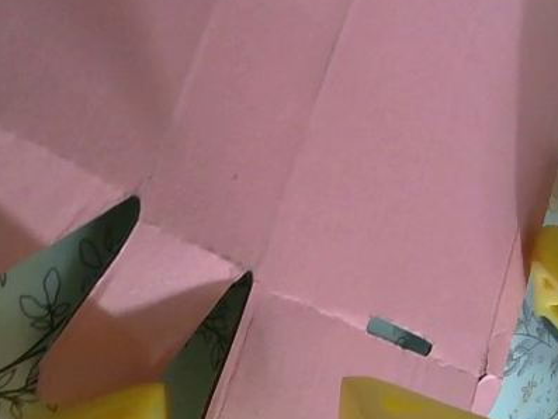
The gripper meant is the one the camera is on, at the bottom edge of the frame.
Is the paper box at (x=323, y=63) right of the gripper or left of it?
Right, I think.
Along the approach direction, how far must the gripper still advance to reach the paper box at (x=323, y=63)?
Something like 4.9 centimetres.
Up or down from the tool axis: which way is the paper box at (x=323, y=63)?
It's up.
